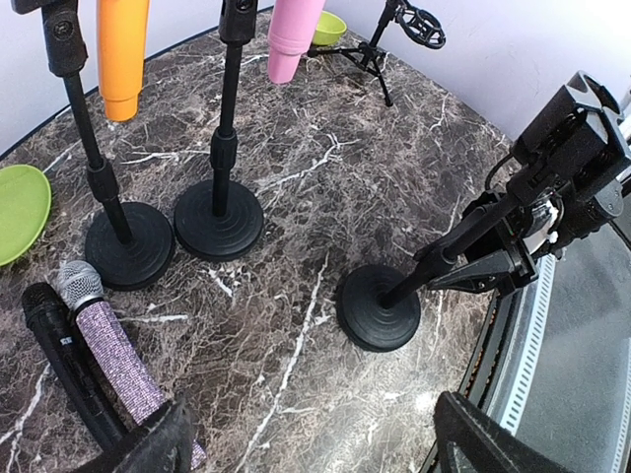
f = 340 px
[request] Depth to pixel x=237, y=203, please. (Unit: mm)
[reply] roughly 397 millimetres
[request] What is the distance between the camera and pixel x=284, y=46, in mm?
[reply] roughly 211 millimetres
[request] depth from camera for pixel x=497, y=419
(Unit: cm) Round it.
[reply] roughly 36 centimetres
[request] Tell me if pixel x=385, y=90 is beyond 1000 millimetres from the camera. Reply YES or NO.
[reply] NO
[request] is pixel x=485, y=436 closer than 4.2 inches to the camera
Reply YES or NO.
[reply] YES
